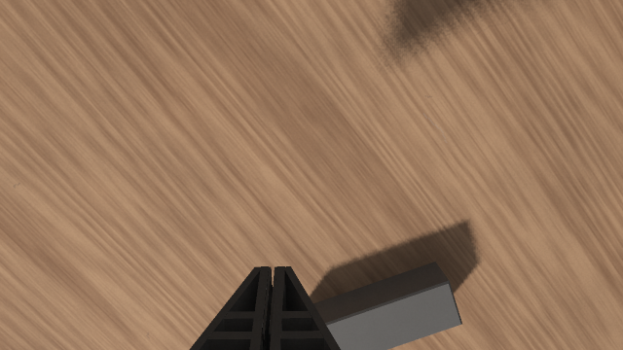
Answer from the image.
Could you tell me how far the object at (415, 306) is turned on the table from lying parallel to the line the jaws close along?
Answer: 19°.
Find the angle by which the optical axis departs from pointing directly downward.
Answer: 14°.
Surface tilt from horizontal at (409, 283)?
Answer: 90°.
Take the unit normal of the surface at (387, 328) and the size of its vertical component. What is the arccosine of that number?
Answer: 0°.
